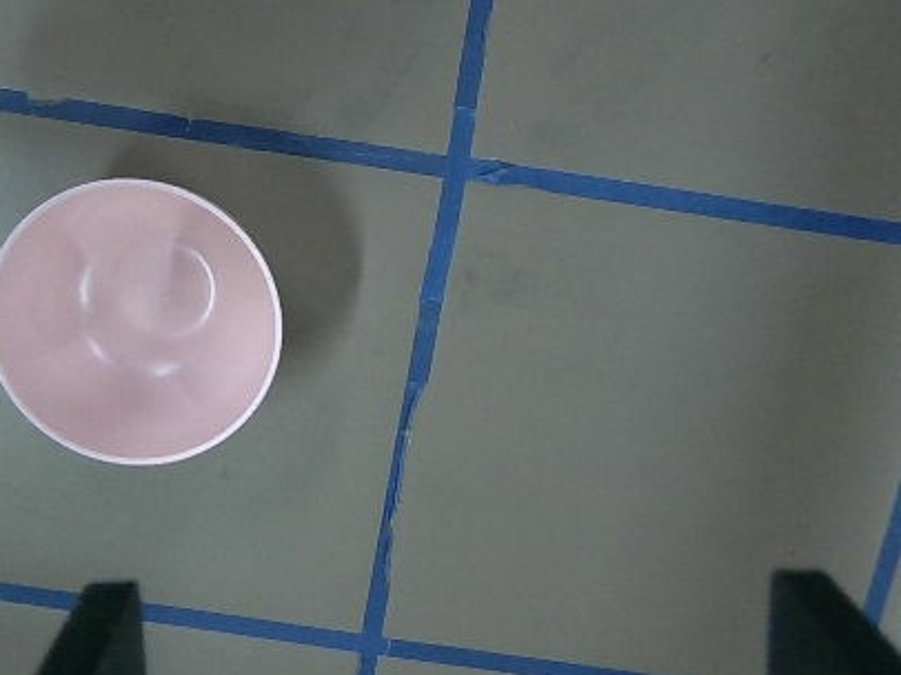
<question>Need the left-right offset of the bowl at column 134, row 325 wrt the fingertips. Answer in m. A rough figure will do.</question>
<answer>0.12 metres left</answer>
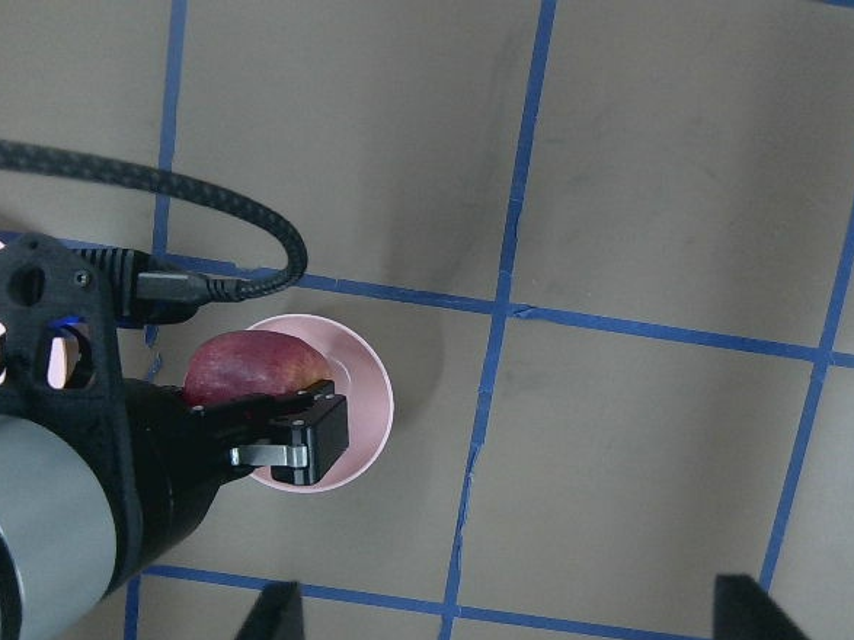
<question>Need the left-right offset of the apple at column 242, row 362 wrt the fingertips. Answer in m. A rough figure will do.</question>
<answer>0.12 metres left</answer>
